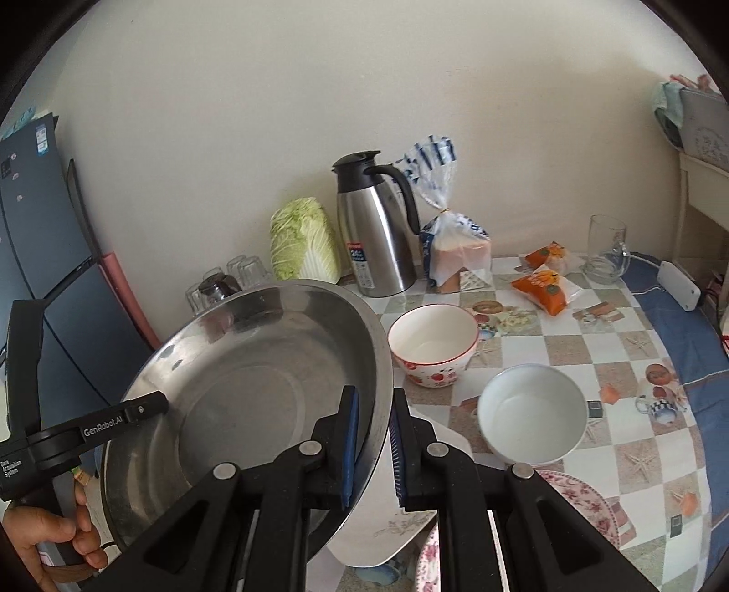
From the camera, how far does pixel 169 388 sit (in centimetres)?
19.2

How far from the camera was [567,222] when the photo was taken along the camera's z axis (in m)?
0.466

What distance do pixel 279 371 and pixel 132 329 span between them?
5.063 ft

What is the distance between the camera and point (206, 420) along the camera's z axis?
175 mm

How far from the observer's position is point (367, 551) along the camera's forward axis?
18.0cm

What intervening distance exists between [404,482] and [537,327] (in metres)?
0.387

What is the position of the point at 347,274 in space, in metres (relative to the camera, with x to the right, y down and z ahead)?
(-0.053, -0.112, 0.666)

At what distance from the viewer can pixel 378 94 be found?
42.5 cm

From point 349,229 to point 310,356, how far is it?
1.188 ft

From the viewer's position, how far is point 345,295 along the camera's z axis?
17.3cm

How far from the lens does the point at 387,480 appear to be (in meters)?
0.252

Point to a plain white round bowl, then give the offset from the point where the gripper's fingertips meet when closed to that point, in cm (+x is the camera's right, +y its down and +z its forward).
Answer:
(531, 415), offset (16.9, 6.2, 11.8)

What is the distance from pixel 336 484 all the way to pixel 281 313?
0.554ft

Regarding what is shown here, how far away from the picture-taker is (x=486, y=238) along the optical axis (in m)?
0.432

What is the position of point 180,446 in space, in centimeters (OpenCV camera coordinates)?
(-14.7, 9.8, 16.6)

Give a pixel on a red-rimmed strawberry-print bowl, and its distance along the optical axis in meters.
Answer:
(433, 346), 0.392 meters

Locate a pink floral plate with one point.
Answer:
(579,506)

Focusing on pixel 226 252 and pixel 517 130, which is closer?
pixel 517 130

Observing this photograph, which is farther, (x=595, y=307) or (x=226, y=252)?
(x=226, y=252)

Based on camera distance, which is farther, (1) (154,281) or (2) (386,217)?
(1) (154,281)

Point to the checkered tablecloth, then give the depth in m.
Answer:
(565, 351), 0.316 m
